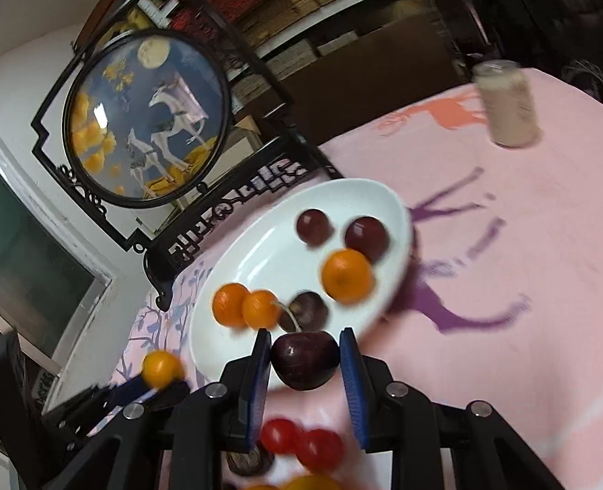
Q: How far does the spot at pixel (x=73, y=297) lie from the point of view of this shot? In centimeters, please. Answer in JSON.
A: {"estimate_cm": 102.1}
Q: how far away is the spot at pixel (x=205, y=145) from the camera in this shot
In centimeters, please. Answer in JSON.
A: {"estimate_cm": 41.3}
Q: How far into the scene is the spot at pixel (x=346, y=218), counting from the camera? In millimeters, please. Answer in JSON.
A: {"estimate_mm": 307}
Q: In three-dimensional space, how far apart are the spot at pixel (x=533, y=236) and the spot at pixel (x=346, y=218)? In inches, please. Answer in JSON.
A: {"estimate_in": 7.6}
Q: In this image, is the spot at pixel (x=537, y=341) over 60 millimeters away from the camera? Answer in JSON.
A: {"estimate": true}
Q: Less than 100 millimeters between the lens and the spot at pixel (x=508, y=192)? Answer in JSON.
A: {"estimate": false}
